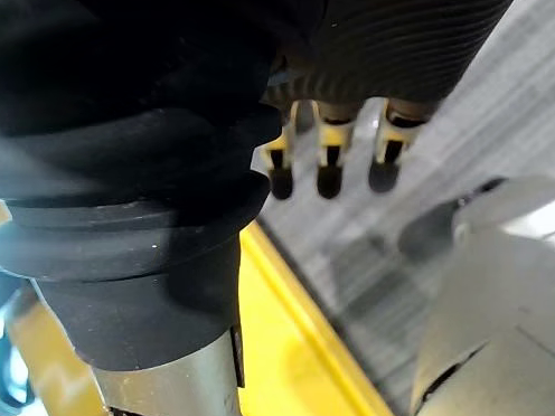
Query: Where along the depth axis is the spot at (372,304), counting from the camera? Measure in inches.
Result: Approximately 22.8 inches.
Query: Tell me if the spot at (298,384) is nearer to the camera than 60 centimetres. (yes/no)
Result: yes
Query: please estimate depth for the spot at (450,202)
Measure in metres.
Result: I'd say 0.542 metres.
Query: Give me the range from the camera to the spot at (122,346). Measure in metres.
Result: Roughly 0.061 metres.
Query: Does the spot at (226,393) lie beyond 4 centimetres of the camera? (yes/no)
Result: yes
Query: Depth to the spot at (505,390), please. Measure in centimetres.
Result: About 12.0 centimetres.
